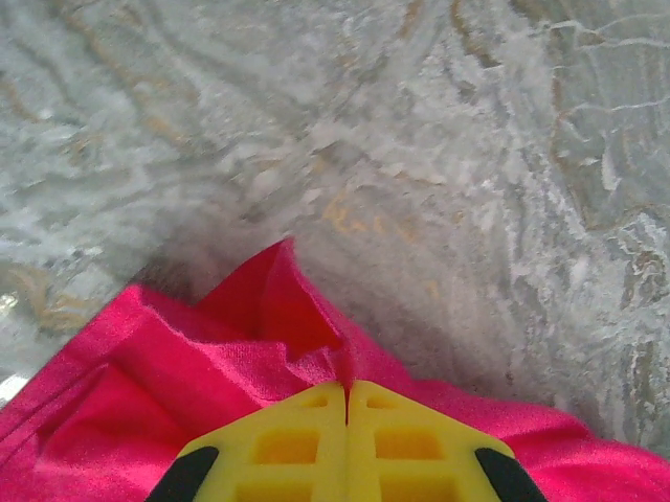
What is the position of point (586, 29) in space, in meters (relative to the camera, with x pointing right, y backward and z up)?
(0.153, -0.252, 0.138)

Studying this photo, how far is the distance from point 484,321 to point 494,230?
0.061 m

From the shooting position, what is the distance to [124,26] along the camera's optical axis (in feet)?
0.592

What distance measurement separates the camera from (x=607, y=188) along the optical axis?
28.2 cm

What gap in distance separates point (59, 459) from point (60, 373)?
3.9 cm

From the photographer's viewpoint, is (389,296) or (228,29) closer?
(228,29)

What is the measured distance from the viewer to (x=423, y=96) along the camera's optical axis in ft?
0.751

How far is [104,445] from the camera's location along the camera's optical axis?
0.610 ft

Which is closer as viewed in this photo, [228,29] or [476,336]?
[228,29]

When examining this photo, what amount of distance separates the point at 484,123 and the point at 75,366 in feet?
0.839

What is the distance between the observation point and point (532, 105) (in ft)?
0.823

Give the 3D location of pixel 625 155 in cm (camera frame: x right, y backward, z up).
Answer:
(19.8, -28.1, 6.7)

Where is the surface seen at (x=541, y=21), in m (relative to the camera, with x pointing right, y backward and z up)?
(0.120, -0.242, 0.137)

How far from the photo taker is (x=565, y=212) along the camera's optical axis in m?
0.275

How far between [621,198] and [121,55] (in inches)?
12.55

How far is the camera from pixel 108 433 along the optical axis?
7.46 inches

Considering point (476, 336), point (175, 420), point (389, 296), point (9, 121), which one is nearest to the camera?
point (9, 121)

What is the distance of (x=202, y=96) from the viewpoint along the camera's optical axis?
195mm

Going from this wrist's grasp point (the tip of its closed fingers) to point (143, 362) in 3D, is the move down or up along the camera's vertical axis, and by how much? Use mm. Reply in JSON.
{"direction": "down", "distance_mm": 20}

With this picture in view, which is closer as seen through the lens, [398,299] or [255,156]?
[255,156]

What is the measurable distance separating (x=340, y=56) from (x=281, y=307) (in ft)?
0.433

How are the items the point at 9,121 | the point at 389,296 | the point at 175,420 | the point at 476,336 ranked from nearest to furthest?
1. the point at 9,121
2. the point at 175,420
3. the point at 389,296
4. the point at 476,336

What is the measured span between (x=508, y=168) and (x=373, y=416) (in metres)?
0.222

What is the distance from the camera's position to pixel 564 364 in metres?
0.302

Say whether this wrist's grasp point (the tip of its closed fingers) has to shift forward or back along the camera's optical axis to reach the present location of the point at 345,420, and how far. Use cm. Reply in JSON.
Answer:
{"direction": "back", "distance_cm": 2.2}

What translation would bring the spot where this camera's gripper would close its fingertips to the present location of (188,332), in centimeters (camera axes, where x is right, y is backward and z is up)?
(-7.2, -9.9, -0.3)

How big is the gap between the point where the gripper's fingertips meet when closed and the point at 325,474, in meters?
0.036
